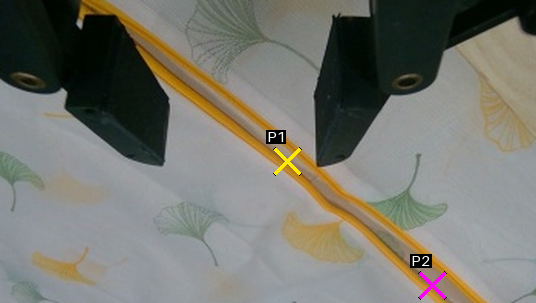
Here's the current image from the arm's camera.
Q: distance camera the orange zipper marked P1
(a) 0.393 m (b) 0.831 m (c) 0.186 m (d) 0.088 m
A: c
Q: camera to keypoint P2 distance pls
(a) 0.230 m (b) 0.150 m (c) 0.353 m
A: a
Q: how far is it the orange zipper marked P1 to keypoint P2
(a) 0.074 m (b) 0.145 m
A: b
